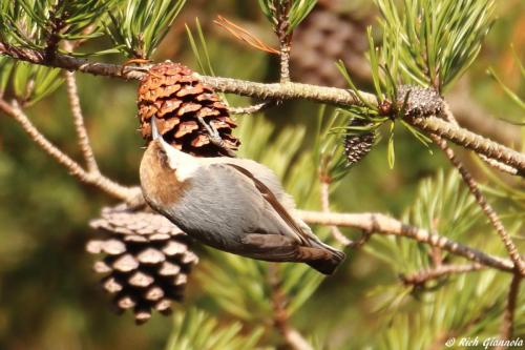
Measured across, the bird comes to 4 cm.
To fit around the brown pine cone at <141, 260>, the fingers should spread 5 cm.
